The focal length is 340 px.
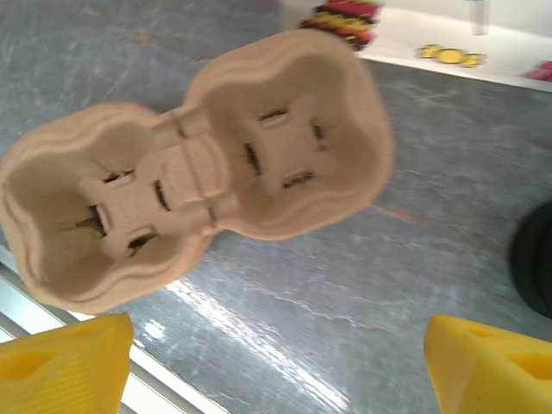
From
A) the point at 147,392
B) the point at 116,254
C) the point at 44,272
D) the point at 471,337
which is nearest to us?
the point at 471,337

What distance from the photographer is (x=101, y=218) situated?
8.71 inches

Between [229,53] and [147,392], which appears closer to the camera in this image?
[229,53]

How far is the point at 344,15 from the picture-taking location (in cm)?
19.9

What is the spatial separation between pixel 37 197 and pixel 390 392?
263 mm

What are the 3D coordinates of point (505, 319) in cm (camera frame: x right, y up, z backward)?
(16.3, -8.3, -24.1)

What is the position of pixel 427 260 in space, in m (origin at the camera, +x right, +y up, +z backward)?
(0.107, -0.040, -0.242)

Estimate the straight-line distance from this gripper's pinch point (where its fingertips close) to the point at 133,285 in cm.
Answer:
11.5

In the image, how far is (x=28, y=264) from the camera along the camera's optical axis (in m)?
0.177

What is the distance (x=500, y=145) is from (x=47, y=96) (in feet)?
1.094

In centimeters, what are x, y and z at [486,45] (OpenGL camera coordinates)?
(12.6, 9.6, -20.2)

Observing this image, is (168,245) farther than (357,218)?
No

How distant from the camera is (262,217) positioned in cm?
18.7

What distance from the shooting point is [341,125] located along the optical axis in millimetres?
194

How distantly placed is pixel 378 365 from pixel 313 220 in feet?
0.443

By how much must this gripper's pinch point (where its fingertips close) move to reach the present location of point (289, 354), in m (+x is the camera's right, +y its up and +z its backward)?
(0.007, -0.073, -0.148)

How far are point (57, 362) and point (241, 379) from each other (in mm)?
202

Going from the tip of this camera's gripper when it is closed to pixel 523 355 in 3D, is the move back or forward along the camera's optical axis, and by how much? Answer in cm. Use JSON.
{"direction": "back", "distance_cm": 2.3}

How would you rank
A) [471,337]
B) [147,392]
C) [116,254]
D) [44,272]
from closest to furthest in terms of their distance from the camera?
1. [471,337]
2. [44,272]
3. [116,254]
4. [147,392]

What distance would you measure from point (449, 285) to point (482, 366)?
0.193 m

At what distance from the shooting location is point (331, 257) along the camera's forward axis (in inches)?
9.56

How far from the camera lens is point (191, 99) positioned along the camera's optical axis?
0.592 ft

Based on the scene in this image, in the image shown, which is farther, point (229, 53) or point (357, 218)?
point (357, 218)

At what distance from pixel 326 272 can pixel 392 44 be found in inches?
6.38

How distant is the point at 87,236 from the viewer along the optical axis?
209 mm

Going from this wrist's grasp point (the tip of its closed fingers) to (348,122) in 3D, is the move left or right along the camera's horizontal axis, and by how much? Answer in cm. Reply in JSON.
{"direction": "right", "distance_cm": 3.8}

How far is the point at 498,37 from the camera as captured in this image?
19.3cm
